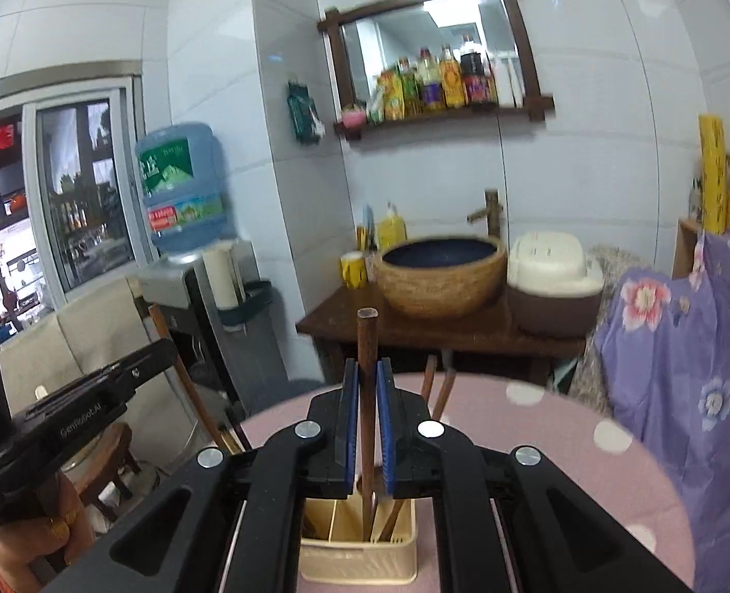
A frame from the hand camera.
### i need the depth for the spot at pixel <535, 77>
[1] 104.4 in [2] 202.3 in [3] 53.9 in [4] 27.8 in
4

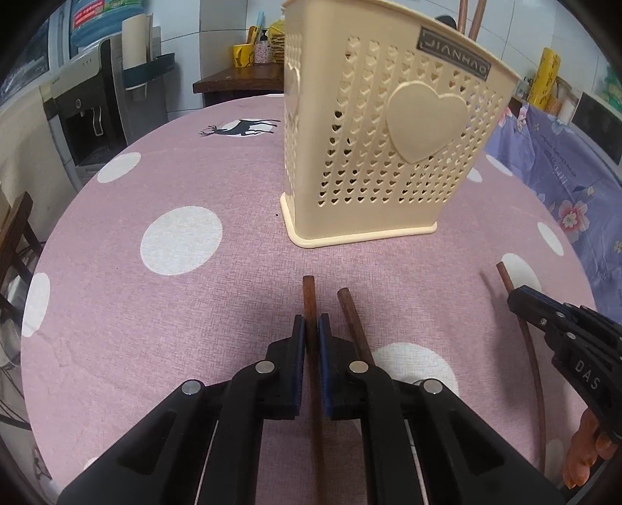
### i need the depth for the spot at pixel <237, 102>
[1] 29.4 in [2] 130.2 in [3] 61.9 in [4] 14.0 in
4

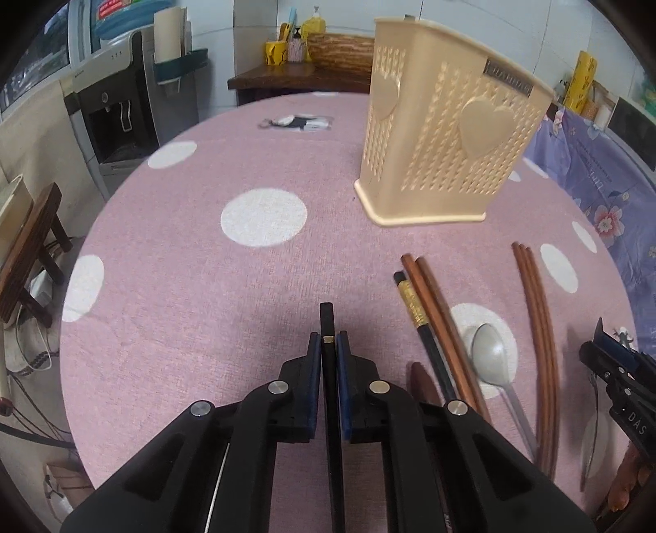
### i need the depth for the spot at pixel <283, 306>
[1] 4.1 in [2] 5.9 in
2

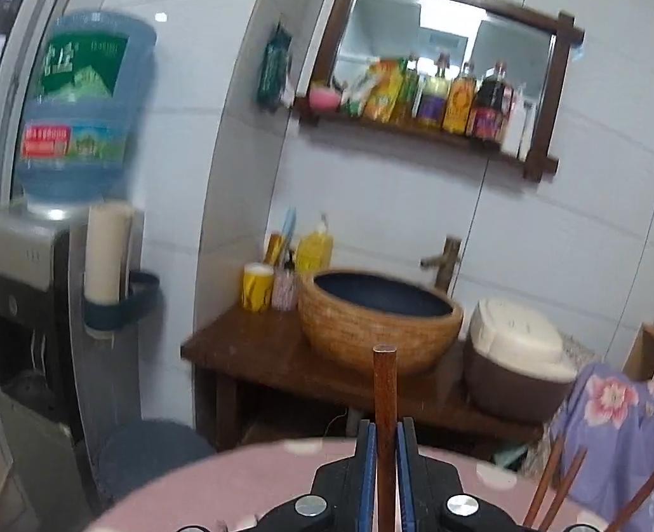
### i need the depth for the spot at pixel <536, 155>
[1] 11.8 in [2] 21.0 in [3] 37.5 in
3

